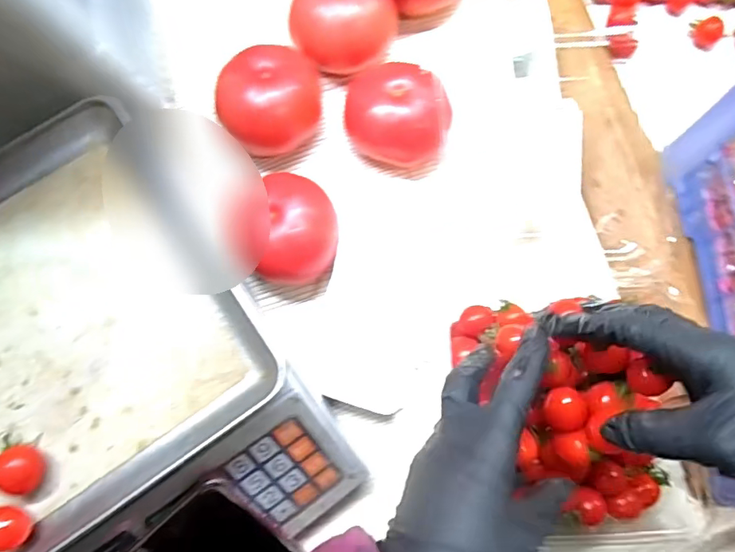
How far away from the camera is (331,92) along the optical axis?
0.465 m

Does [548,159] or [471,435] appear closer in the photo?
[471,435]

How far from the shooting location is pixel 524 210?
0.426 m

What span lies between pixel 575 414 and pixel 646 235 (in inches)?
7.41

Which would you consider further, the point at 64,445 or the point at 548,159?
the point at 548,159

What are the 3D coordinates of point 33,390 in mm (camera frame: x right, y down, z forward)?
(-199, 68, 297)

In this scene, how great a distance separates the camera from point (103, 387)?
295mm

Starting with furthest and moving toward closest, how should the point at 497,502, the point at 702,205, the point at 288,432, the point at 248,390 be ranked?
the point at 702,205 → the point at 288,432 → the point at 248,390 → the point at 497,502

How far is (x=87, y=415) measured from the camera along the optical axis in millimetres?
291

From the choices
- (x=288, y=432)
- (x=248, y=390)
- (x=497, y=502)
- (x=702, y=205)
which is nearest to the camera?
(x=497, y=502)

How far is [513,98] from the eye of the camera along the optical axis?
42.4 cm

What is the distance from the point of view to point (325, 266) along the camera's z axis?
15.71 inches

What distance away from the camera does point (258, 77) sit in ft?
1.328

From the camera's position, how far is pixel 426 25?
0.490 metres

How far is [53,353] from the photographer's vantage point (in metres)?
0.301

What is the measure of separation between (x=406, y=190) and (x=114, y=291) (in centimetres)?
24.4

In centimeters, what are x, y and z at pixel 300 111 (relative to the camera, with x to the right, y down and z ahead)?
(-5.5, -13.7, 41.4)

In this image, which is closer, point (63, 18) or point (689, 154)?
point (63, 18)

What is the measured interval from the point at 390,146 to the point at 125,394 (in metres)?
0.266

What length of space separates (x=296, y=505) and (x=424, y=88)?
1.062ft

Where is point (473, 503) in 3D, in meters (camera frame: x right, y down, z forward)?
(0.048, 0.103, 0.225)

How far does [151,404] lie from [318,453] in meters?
0.112

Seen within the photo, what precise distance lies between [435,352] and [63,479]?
266mm
